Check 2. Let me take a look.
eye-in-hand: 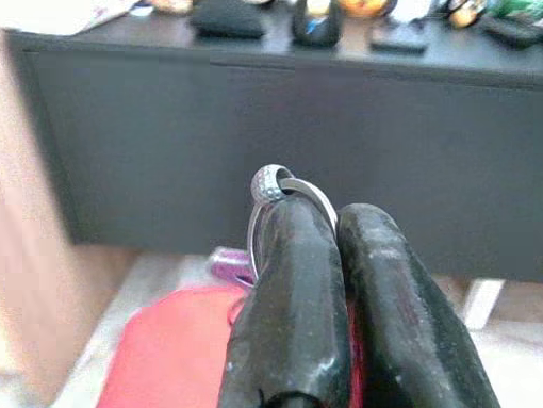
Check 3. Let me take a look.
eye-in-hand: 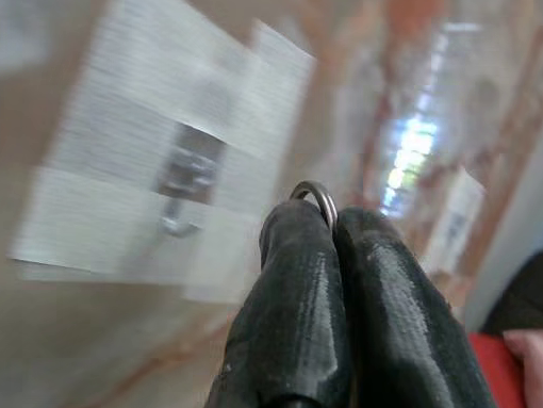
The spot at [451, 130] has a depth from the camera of 304 mm.
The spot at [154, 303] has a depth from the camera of 164 mm.
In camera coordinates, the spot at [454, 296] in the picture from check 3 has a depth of 461 mm.
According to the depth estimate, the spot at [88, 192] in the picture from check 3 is 128 mm from the camera.
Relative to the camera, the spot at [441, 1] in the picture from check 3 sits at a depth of 231 mm.
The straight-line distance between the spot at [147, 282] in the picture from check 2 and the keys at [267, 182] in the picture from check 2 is 956 mm.
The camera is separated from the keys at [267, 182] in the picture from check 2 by 100 mm.
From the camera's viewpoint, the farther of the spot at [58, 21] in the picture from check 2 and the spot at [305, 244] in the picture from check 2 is the spot at [58, 21] in the picture from check 2.
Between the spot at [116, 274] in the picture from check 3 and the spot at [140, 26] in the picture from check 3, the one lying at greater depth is the spot at [116, 274] in the picture from check 3.
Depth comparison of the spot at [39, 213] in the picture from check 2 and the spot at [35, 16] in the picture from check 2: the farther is the spot at [39, 213] in the picture from check 2.
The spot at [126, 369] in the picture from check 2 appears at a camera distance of 299 mm.
